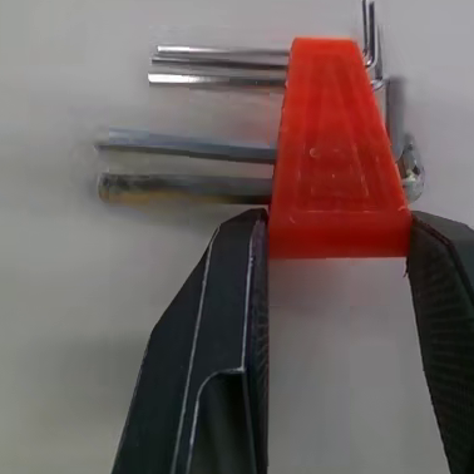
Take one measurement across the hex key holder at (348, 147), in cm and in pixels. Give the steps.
True size: about 2.2 cm
Edges: (277, 147), (390, 147)
Apparent size = 390 - 277 = 113 px
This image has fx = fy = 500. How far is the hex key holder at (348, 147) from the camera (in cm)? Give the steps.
Distance from the camera = focal length * true size / apparent size = 500 * 2.2 / 113 = 9.7 cm
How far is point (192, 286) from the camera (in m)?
0.070
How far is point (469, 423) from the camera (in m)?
0.064
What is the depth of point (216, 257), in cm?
7.6
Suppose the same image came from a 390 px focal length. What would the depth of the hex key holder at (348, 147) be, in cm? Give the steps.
Distance from the camera = focal length * true size / apparent size = 390 * 2.2 / 113 = 7.6 cm
